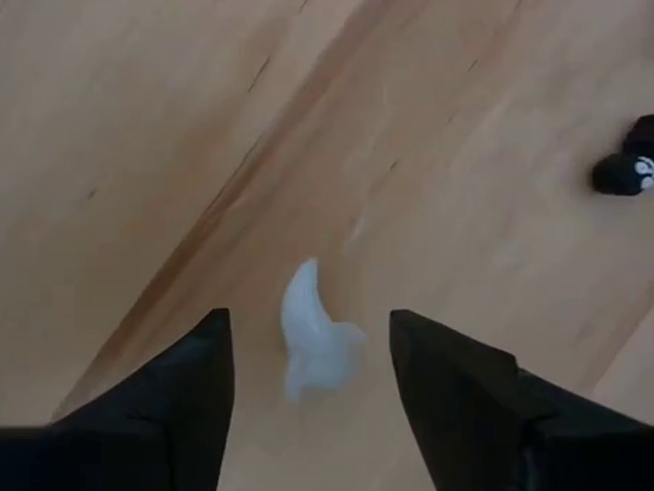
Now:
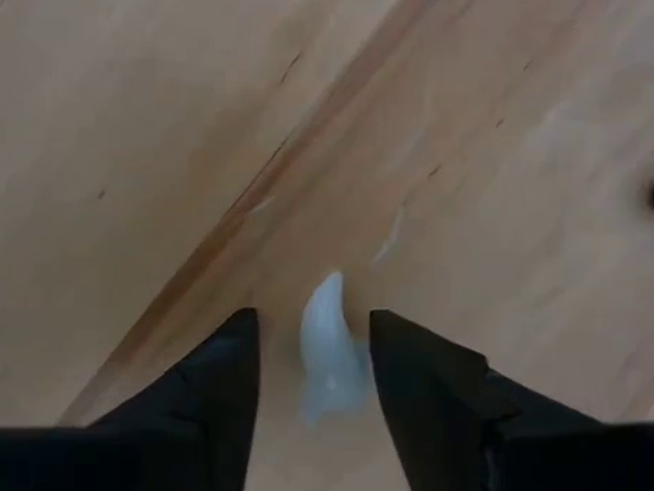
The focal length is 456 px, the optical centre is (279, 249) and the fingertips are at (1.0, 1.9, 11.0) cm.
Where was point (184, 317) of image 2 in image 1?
[170, 310]
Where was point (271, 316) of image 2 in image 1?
[247, 308]
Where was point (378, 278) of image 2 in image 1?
[349, 262]
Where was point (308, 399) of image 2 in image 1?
[290, 378]
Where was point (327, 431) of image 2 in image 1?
[310, 408]
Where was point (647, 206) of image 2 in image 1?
[588, 189]
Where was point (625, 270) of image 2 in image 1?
[574, 245]
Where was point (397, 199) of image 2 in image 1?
[363, 191]
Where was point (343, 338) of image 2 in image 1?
[320, 318]
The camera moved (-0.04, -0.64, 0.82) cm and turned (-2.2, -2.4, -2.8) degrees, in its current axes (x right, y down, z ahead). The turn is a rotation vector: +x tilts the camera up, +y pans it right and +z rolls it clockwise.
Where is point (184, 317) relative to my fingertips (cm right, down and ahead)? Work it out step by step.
Match in image 1: (170, 310)
Lens distortion: small
Without the rotation = (170, 310) rotated by (2.2, 2.4, 2.8) degrees = (188, 287)
Disparity in y = 287 - 317 = -30 px
Pixels from centre = 287 - 249 = 38 px
Depth = (focal length * move down - pixels from centre * move ahead) / disparity = (456 * (-0.64) - 38 * 0.82) / (-30) = (-291.84 - 31.16) / (-30) = -323 / (-30) = 10.8 cm
Right of the camera = (x - centre x) * depth / focal length = (184 - 279) * 10.8 / 456 = -2.2 cm
Down from the camera = (y - centre y) * depth / focal length = (317 - 249) * 10.8 / 456 = 1.6 cm
Offset = (right, down, depth) - fingertips = (-2.2, 1.6, 10.8) - (1.0, 1.9, 11.0) = (-3.2, -0.3, -0.2) cm
Would the fingertips close on that exact spot? maybe
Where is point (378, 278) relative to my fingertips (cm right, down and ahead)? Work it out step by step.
Match in image 1: (349, 262)
Lens distortion: small
Without the rotation = (349, 262) rotated by (2.2, 2.4, 2.8) degrees = (368, 248)
Disparity in y = 248 - 278 = -30 px
Pixels from centre = 248 - 249 = -1 px
Depth = (focal length * move down - pixels from centre * move ahead) / disparity = (456 * (-0.64) - (-1) * 0.82) / (-30) = (-291.84 - (-0.82)) / (-30) = -291.02 / (-30) = 9.7 cm
Right of the camera = (x - centre x) * depth / focal length = (378 - 279) * 9.7 / 456 = 2.1 cm
Down from the camera = (y - centre y) * depth / focal length = (278 - 249) * 9.7 / 456 = 0.6 cm
Offset = (right, down, depth) - fingertips = (2.1, 0.6, 9.7) - (1.0, 1.9, 11.0) = (1.1, -1.3, -1.3) cm
Would the fingertips close on that exact spot? maybe
